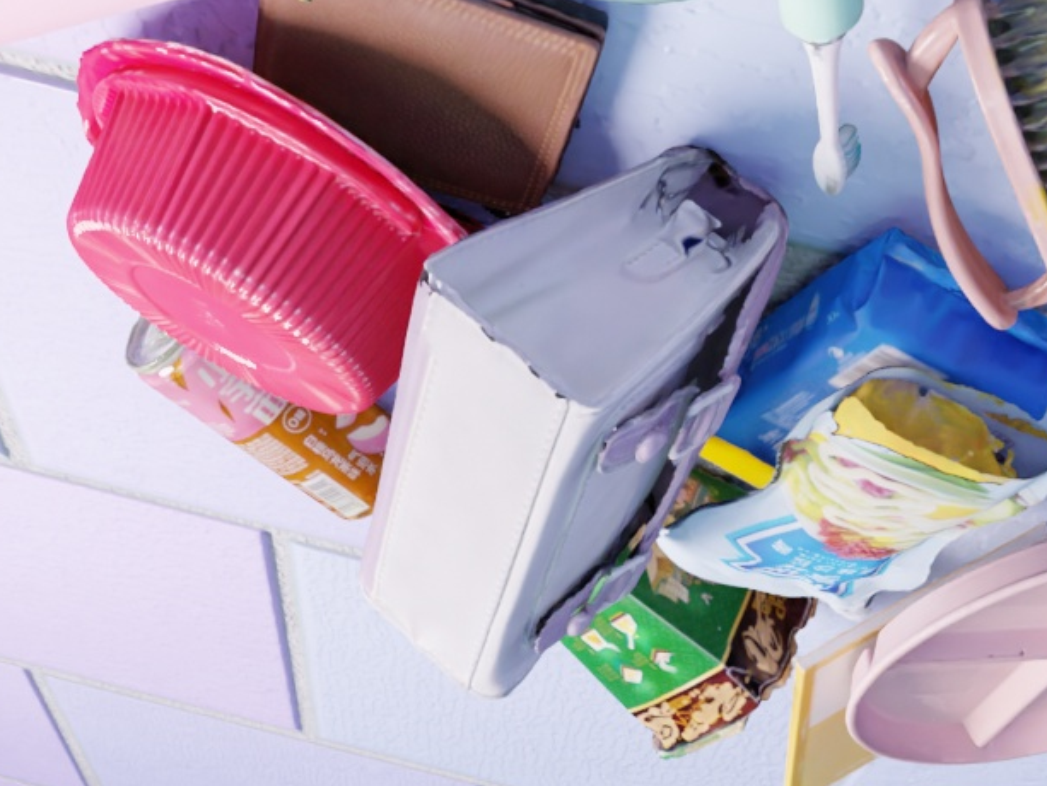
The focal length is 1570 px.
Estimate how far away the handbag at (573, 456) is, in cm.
61.0
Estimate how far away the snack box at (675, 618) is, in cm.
80.0
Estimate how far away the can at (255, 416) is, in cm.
76.7
